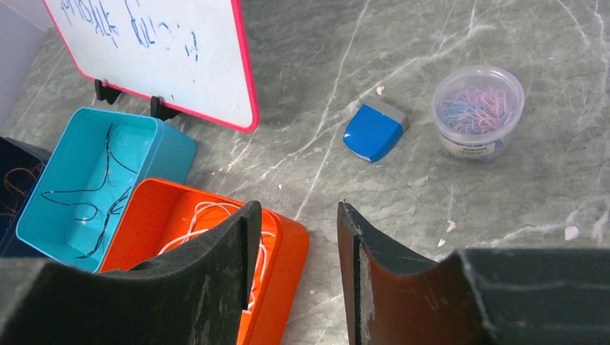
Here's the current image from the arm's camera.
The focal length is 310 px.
Width-wise, the small blue block located at x=378, y=126 comes in at 1.8 in.
Along the camera's viewing axis, the orange tray located at x=157, y=217 is 13.8 in out.
The distance of the orange tray located at x=157, y=217 from the small blue block located at x=378, y=126 is about 10.2 in.
